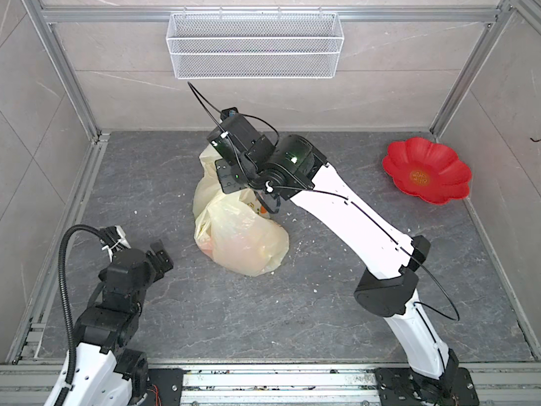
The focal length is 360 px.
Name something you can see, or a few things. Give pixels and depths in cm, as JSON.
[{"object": "red flower-shaped plastic plate", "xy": [430, 171], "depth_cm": 112.3}, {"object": "aluminium rail frame front", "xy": [526, 401], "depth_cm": 74.3}, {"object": "white wire mesh basket", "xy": [310, 49], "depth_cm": 89.8}]
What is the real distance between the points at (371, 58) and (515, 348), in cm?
79.9
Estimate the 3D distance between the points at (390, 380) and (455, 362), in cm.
15.8
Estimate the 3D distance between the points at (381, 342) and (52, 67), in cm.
111.1
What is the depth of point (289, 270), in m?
0.916
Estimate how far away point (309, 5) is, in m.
0.928
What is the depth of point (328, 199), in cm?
49.1
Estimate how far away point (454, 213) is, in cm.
103.7
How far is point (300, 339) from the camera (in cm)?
81.9
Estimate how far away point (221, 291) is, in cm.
88.8
